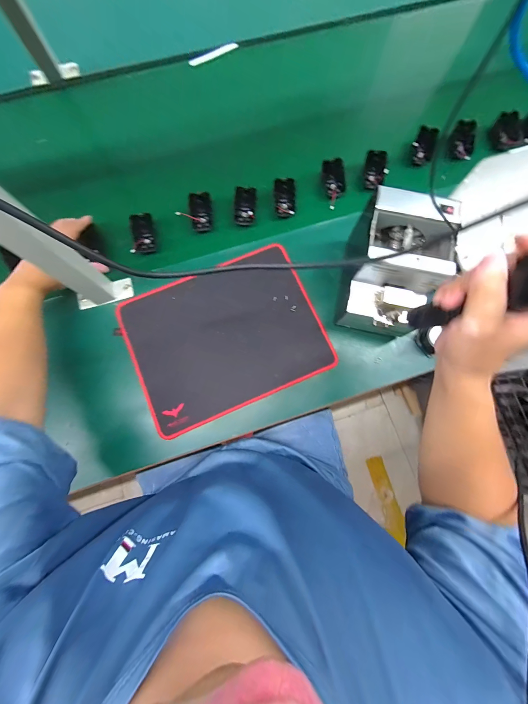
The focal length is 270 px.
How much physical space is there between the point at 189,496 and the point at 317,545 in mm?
182

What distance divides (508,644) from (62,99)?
1055 millimetres

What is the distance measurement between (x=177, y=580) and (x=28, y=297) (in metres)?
0.43

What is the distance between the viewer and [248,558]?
248 mm

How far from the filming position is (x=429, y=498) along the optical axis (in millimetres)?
360

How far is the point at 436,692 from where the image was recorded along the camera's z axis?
16.9 cm

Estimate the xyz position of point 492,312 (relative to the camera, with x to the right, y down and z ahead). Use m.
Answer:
(0.183, -0.031, 0.217)

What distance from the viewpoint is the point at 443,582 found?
0.24 metres

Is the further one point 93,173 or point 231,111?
point 231,111

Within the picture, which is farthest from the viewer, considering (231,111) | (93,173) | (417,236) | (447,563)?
(231,111)

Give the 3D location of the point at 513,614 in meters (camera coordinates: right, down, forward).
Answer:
(0.201, 0.212, 0.219)

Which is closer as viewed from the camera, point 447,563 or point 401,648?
point 401,648

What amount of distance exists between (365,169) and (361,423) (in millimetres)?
942

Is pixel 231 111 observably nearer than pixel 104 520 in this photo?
No

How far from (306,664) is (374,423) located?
3.563ft

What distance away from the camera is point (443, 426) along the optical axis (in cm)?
32.3

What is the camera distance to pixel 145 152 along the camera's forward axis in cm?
67.7

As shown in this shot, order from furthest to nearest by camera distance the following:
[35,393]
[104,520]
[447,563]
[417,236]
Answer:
1. [417,236]
2. [35,393]
3. [104,520]
4. [447,563]

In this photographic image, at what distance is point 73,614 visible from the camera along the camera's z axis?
0.654 feet

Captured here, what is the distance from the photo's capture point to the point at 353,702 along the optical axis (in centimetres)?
16.1

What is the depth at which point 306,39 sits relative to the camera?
0.63 m

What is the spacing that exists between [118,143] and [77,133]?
0.08 metres

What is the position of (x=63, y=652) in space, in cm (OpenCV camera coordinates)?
(-13.3, 19.9, 18.0)
